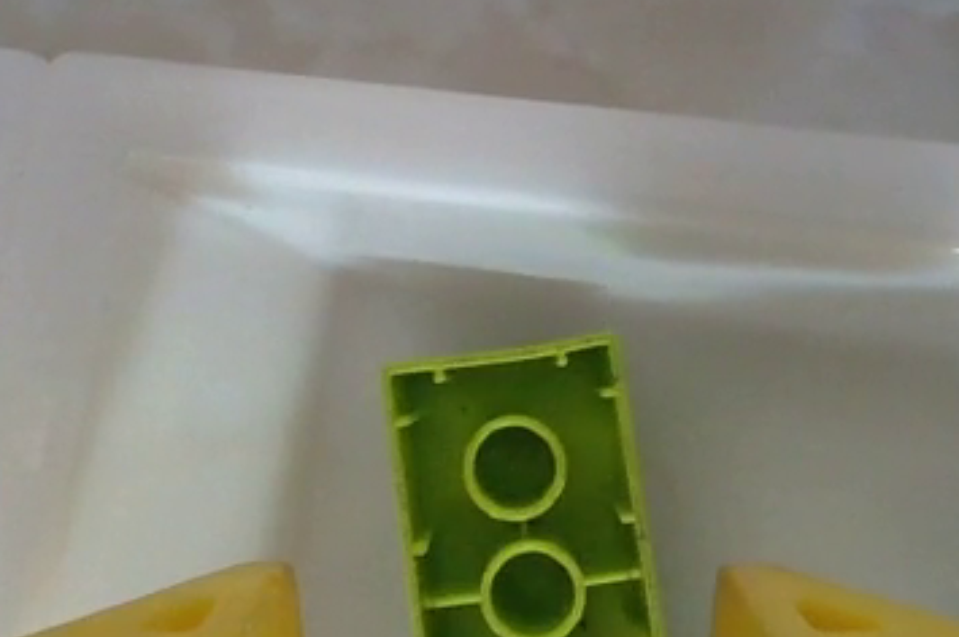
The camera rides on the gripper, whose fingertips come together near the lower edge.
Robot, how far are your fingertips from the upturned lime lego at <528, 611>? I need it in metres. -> Looks like 0.049 m.
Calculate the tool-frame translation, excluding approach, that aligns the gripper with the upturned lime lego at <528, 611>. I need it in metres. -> Go 0.003 m to the right and 0.035 m down.
